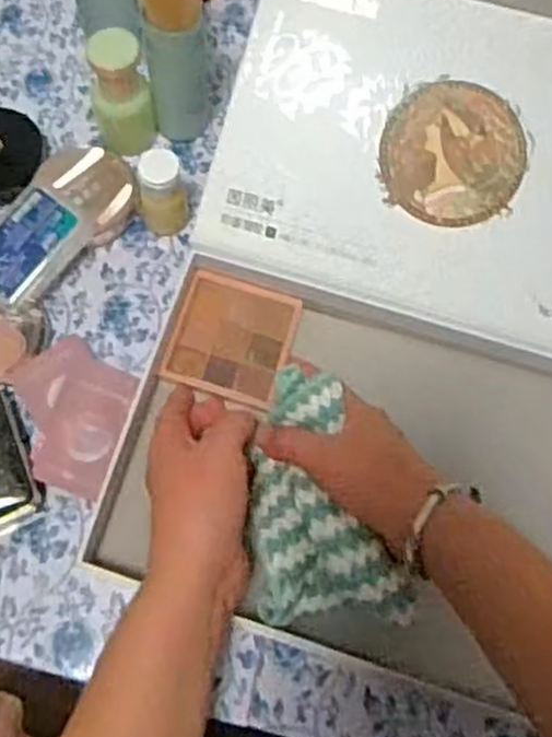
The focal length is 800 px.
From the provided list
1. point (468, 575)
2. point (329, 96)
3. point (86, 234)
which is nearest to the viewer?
point (468, 575)

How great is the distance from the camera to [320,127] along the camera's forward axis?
49.2cm

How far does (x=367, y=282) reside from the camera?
1.664ft

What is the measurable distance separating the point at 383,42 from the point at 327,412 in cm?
23.1

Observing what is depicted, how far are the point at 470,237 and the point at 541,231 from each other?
0.144 feet

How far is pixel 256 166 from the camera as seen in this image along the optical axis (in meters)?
0.497

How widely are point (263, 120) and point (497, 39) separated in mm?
154

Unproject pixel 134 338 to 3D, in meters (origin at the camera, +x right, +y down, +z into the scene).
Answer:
(-0.094, -0.023, 0.536)

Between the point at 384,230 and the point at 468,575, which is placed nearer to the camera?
the point at 468,575

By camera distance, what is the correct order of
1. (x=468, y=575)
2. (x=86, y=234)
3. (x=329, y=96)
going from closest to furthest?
1. (x=468, y=575)
2. (x=329, y=96)
3. (x=86, y=234)

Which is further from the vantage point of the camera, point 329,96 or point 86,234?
point 86,234

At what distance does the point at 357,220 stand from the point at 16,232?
8.52 inches

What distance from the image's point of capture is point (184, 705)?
0.384 metres

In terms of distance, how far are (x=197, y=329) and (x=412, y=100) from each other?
7.89 inches

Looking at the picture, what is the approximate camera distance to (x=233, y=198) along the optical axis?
1.641 ft

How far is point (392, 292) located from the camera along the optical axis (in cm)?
50.8

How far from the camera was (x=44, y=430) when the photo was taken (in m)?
0.505

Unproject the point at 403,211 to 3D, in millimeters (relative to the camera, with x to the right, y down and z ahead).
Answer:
(79, -99, 497)

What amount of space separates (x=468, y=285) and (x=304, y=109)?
150 mm

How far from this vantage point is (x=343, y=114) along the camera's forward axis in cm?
48.9

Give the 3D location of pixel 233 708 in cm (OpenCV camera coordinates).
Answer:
(-2.5, 17.6, 48.8)

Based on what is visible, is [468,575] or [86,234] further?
[86,234]

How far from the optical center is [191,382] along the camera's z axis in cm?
51.6
